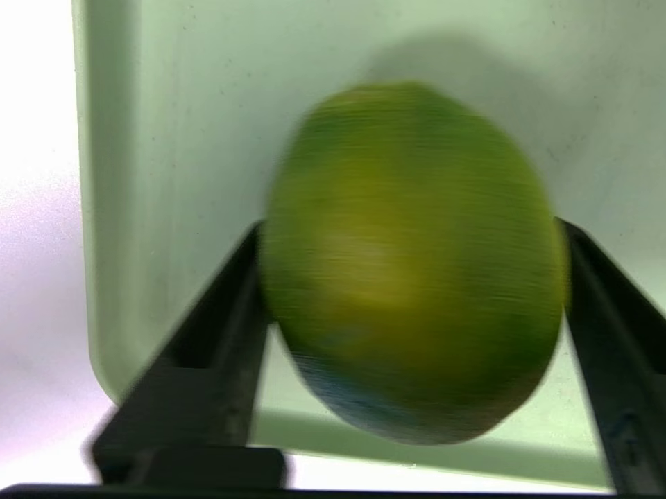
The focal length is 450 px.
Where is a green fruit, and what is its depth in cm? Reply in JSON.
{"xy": [413, 255], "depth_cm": 7.6}
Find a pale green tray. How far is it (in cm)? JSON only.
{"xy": [647, 94], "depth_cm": 12.3}
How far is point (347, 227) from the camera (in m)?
0.078
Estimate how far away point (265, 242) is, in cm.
8.8
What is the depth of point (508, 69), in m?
0.117
